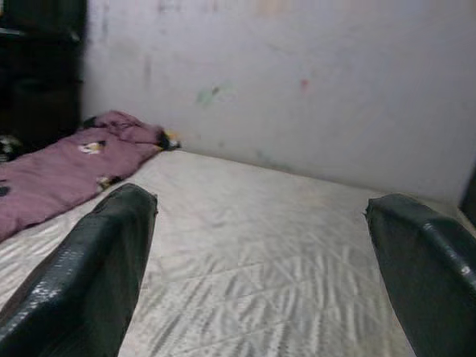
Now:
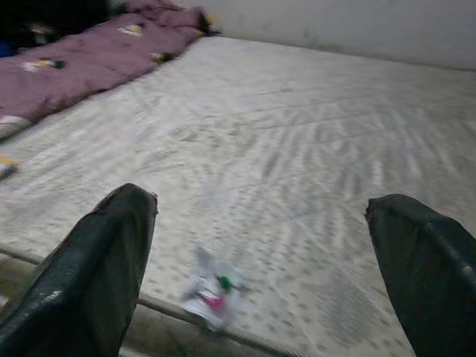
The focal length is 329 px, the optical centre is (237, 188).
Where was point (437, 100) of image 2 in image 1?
[365, 238]
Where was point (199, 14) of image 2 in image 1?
[159, 131]
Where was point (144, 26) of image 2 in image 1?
[104, 144]
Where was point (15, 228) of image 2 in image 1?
out of view
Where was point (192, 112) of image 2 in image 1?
hidden
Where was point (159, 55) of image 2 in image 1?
[106, 179]
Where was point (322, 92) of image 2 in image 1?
[254, 227]
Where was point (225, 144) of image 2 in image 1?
hidden
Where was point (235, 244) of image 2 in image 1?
out of view
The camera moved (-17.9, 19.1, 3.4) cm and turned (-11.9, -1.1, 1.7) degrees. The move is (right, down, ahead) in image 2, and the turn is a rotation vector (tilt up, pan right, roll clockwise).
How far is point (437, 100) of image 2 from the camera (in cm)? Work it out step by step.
In image 1: (365, 238)
Lens distortion: small
Without the rotation = (365, 238) rotated by (11.9, 1.1, -1.7) degrees = (372, 165)
Shift in x = 372 − 437 = -65 px
Pixels from centre = 372 − 237 = 135 px
Depth = (focal length × move right − pixels from centre × move ahead) / shift = (329 × (-17.9) − 135 × 3.4) / (-65) = (-5889.1 − 459) / (-65) = -6348.1 / (-65) = 97.7 cm
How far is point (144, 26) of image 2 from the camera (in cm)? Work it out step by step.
In image 1: (104, 144)
Lens distortion: small
Without the rotation = (104, 144) rotated by (11.9, 1.1, -1.7) degrees = (103, 76)
Shift in y = 76 − 26 = 50 px
Pixels from centre = 76 − 188 = -112 px
Depth = (focal length × move down − pixels from centre × move ahead) / shift = (329 × 19.1 − (-112) × 3.4) / 50 = (6283.9 − (-380.8)) / 50 = 6664.7 / 50 = 133.3 cm
